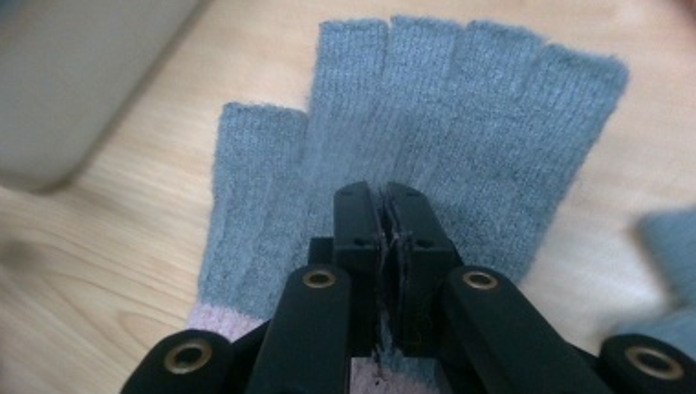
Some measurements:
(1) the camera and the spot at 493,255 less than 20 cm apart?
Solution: yes
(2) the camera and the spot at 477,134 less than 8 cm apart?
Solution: no
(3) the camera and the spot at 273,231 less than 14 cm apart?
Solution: yes
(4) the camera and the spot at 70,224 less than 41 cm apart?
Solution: yes
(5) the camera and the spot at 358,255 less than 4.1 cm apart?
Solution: no
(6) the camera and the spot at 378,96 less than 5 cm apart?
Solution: no
